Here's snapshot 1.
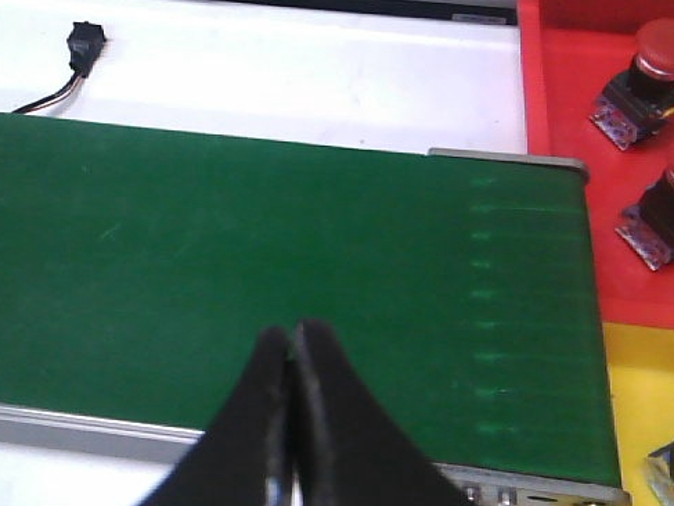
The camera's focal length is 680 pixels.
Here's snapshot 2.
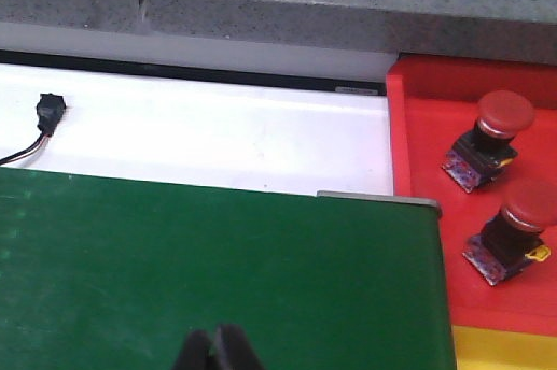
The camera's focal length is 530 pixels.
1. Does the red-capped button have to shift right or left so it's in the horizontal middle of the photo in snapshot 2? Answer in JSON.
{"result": "left"}
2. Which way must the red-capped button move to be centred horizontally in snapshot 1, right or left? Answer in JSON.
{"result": "left"}
